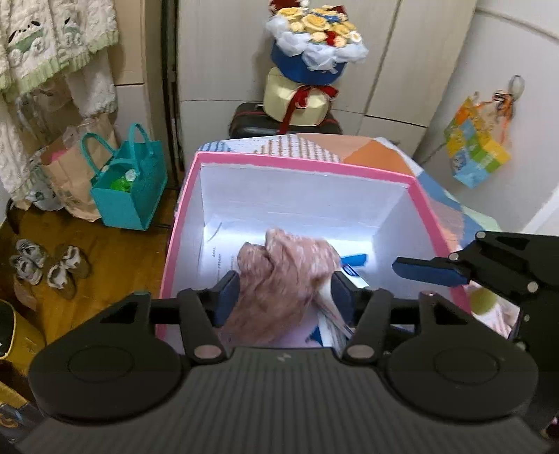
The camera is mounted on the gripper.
From where the picture was taken, point x=124, y=184 is about 76cm away.
The pink-rimmed white cardboard box at x=412, y=182 is at a depth of 23cm.
Comparing how far point x=277, y=240 and point x=141, y=177 are from the camera, the farther is point x=141, y=177.
With point x=411, y=238 set to zero depth, point x=439, y=162 sits at 74cm.
Checking point x=257, y=238 against point x=415, y=90, the farther from the camera turns out to be point x=415, y=90.
